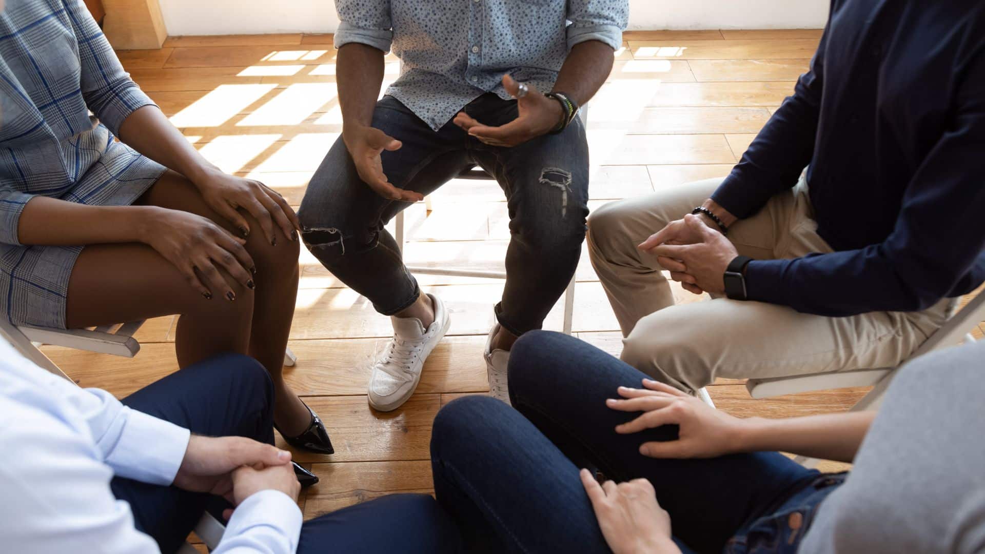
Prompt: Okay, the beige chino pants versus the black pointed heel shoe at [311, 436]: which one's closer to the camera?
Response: It looks like the beige chino pants is nearer.

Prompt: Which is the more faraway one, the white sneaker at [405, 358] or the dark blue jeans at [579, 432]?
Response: My answer is the white sneaker.

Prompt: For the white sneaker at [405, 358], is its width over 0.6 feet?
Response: No.

